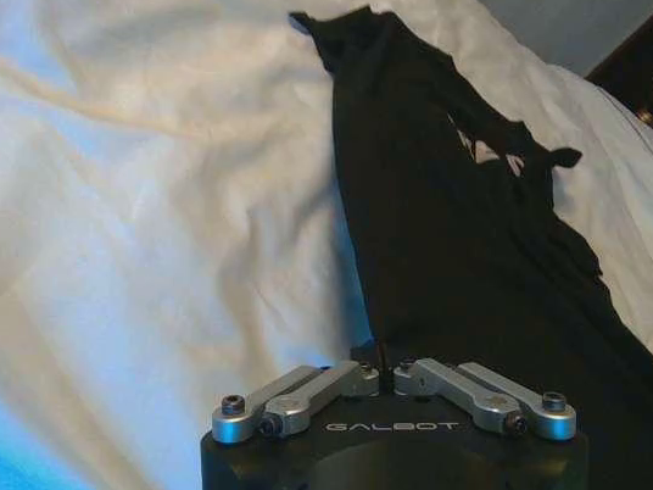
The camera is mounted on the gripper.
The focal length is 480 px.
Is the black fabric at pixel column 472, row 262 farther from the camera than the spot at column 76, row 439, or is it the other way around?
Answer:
The black fabric at pixel column 472, row 262
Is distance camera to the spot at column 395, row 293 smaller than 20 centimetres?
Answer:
No
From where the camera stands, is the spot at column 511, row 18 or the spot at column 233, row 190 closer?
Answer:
The spot at column 233, row 190
